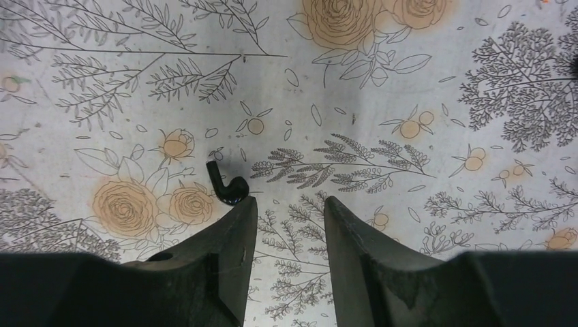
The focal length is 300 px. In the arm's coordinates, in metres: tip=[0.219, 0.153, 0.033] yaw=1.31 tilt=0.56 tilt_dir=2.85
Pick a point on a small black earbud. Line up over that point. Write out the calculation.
Small black earbud: at (232, 193)
Where the gripper would land: (289, 180)
Gap right in the image ≈ -0.035 m
Gap up in the image ≈ -0.005 m
Image right, in the arm's axes = (cos(yaw), sin(yaw)) = (cos(1.31), sin(1.31)) = (0.258, 0.966)
Image up, in the arm's axes = (-sin(yaw), cos(yaw)) = (-0.966, 0.258)
Move = gap right × image right + gap up × image up = -0.035 × (0.258, 0.966) + (-0.005) × (-0.966, 0.258) = (-0.004, -0.035) m
Goal = tip + move = (0.219, 0.153) + (-0.004, -0.035) = (0.215, 0.118) m
Length of the move = √((-0.004)² + (-0.035)²) = 0.035 m
Already lined up (within 0.02 m)? 0.035 ≥ 0.02, so no
